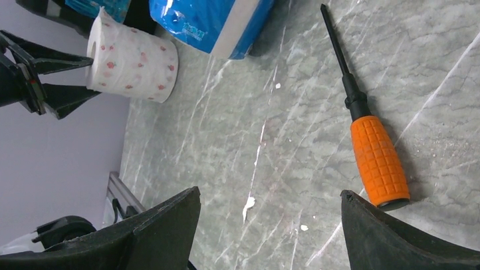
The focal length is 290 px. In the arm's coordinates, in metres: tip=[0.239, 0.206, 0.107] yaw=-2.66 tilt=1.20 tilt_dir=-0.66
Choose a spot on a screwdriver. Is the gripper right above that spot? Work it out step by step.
Screwdriver: at (379, 165)
Where the gripper would land: (369, 195)
Offset right in the picture ≈ 0.023 m
Offset up in the picture ≈ 0.018 m
Picture right, in the arm's axes = (cos(yaw), sin(yaw)) = (cos(-2.66), sin(-2.66)) = (-0.886, -0.463)
Picture up, in the arm's axes = (-sin(yaw), cos(yaw)) = (0.463, -0.886)
Move = offset right × picture right + offset up × picture up = 0.023 × (-0.886, -0.463) + 0.018 × (0.463, -0.886) = (-0.012, -0.027) m
New position = tip + move = (0.239, 0.206) + (-0.012, -0.027) = (0.227, 0.179) m
Distance to move = √((-0.012)² + (-0.027)²) = 0.030 m
Lined up (within 0.02 m)? 0.030 ≥ 0.02, so no
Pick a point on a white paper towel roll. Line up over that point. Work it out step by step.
White paper towel roll: at (132, 70)
Where the gripper would land: (369, 195)
Offset right in the picture ≈ -0.341 m
Offset up in the picture ≈ 0.192 m
Picture right, in the arm's axes = (cos(yaw), sin(yaw)) = (cos(-2.66), sin(-2.66)) = (-0.886, -0.463)
Picture up, in the arm's axes = (-sin(yaw), cos(yaw)) = (0.463, -0.886)
Move = offset right × picture right + offset up × picture up = -0.341 × (-0.886, -0.463) + 0.192 × (0.463, -0.886) = (0.391, -0.012) m
New position = tip + move = (0.239, 0.206) + (0.391, -0.012) = (0.630, 0.194) m
Distance to move = √(0.391² + (-0.012)²) = 0.391 m
Lined up before the move (within 0.02 m)? 0.391 ≥ 0.02, so no
